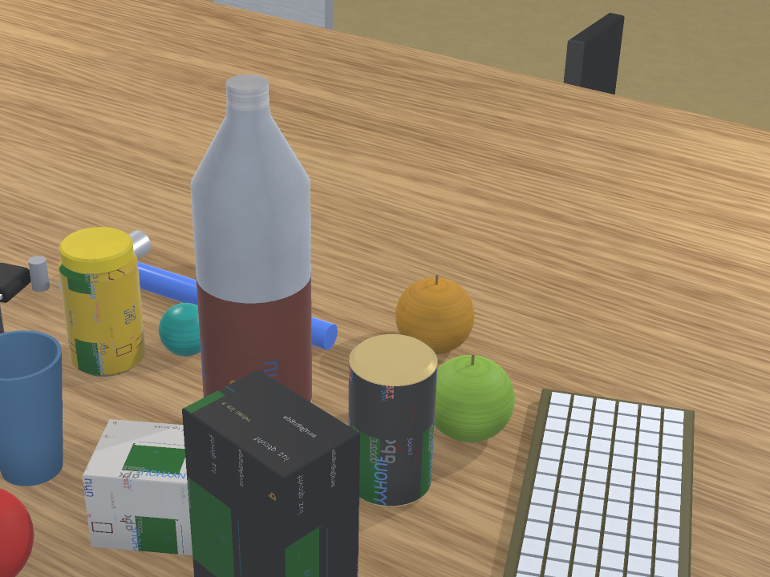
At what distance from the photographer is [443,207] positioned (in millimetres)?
1411

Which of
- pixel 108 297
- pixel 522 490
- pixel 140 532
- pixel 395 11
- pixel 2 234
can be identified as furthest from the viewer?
pixel 395 11

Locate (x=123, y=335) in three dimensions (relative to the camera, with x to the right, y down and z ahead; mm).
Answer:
(-227, 41, 1090)

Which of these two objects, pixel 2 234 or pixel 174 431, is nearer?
pixel 174 431

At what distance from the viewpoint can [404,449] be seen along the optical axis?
0.94 meters

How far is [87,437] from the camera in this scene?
40.71 inches

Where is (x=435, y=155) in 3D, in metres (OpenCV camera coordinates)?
(0.061, -0.162, 1.529)

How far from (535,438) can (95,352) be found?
1.266 ft

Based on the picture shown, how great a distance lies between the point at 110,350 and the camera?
1090 mm

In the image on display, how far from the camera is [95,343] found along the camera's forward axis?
1.08 meters

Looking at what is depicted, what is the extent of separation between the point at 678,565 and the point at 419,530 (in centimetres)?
19.1

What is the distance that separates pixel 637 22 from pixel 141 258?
365.6 centimetres

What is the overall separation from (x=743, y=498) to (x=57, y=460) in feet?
1.78

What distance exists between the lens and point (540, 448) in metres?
1.01

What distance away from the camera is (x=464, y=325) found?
1123 millimetres

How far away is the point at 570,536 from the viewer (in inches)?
36.15

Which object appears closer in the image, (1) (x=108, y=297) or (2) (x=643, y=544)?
(2) (x=643, y=544)
